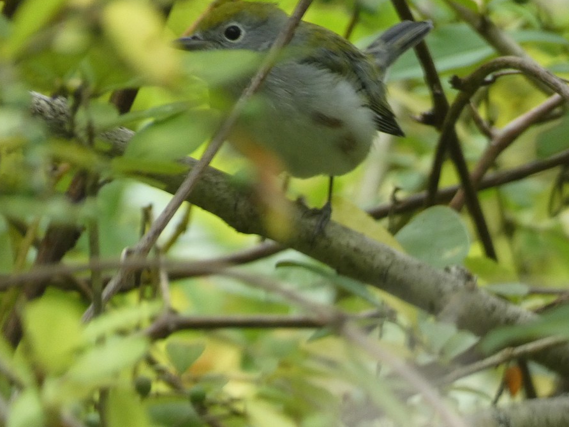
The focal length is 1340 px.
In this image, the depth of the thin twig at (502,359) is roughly 0.43 m.
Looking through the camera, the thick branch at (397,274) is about 0.48 m away.
